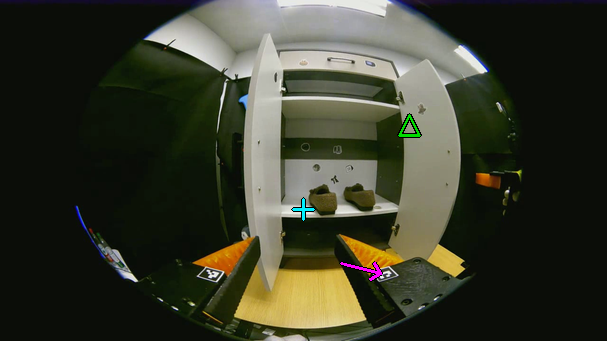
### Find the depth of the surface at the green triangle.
roughly 40.0 centimeters

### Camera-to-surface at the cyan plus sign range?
roughly 53.3 centimeters

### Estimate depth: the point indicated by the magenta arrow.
roughly 6.3 centimeters

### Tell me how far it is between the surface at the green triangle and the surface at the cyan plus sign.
roughly 51.0 centimeters

